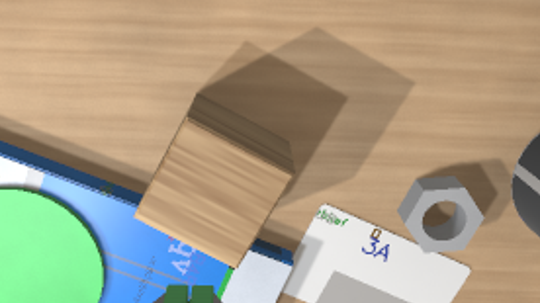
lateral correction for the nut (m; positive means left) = -0.115
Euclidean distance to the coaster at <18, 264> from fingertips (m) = 0.194
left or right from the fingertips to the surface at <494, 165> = right
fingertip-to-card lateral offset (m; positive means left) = -0.080
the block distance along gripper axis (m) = 0.119
